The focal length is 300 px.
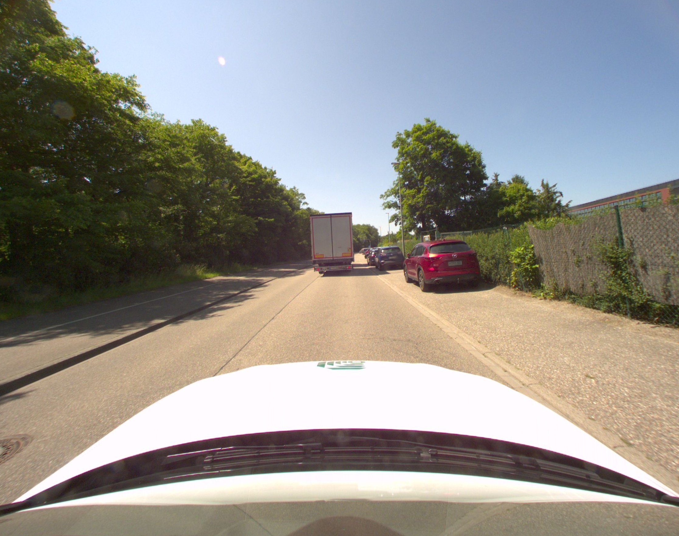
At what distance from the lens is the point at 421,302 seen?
8.27 metres

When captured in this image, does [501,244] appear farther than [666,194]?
Yes

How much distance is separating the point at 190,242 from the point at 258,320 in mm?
18643

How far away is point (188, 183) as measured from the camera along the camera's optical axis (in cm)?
1568

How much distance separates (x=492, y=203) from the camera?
100.0 feet

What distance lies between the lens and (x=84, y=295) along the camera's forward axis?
11407 millimetres

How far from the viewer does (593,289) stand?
5.65m

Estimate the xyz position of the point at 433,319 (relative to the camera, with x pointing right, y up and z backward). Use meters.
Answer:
(1.98, -1.06, -6.39)

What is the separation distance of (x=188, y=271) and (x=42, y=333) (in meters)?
13.9

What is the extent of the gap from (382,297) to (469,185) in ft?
89.3

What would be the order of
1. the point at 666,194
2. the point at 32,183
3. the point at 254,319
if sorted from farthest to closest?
the point at 32,183
the point at 254,319
the point at 666,194

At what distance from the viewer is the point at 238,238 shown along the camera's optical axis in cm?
2888

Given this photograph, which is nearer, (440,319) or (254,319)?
(440,319)

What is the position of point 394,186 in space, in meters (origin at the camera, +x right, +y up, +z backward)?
(6.45, 9.55, -34.73)

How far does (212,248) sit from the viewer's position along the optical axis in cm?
2802

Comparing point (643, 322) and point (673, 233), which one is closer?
point (673, 233)

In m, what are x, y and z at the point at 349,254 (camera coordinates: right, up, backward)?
(0.60, 0.82, -17.58)

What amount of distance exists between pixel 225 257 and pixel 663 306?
28381 mm

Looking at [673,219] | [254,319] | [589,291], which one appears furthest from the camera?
[254,319]

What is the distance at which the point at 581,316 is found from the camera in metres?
5.42

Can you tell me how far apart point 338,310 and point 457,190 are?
26971mm

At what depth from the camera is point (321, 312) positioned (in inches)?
289

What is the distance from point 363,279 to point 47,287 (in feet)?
44.1
